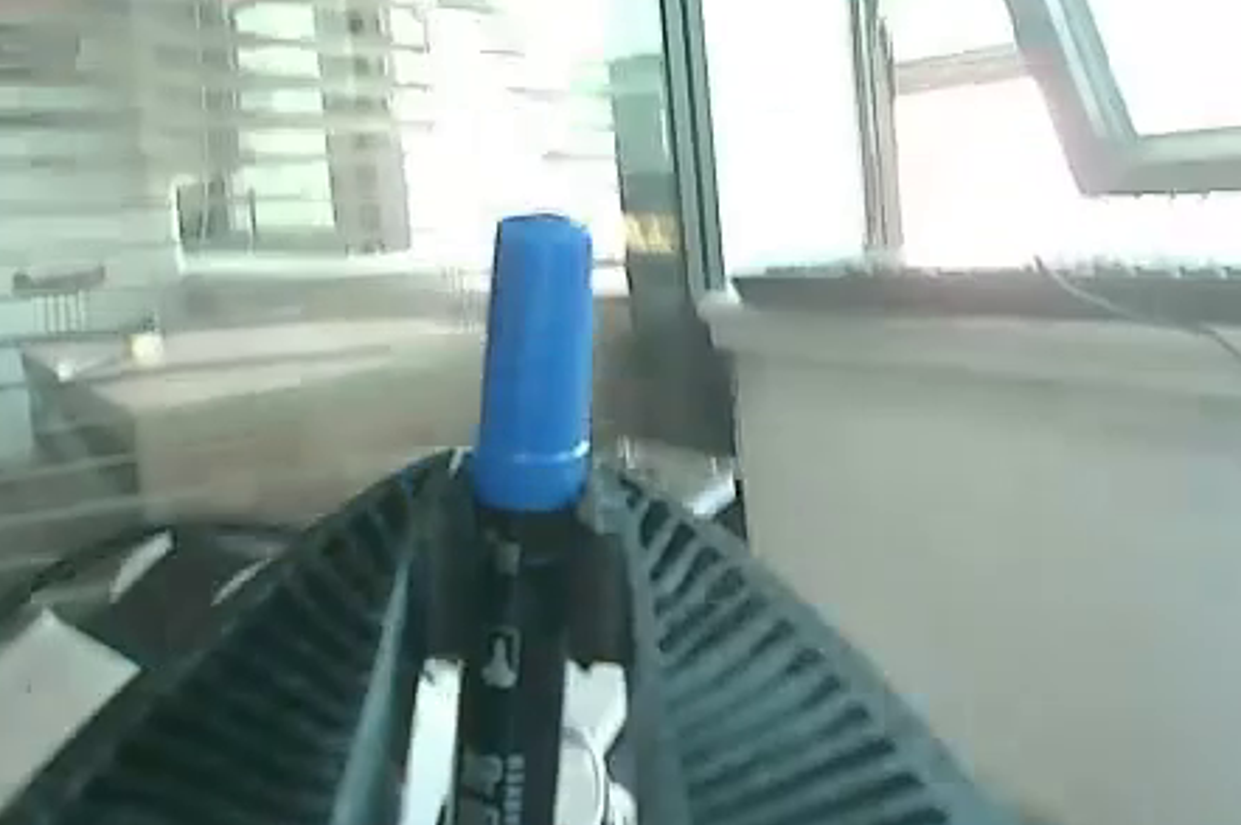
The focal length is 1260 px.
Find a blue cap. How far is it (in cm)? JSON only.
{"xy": [534, 360], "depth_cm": 12.0}
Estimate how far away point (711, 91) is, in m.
0.926
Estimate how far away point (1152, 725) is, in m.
0.626
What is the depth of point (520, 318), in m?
0.120
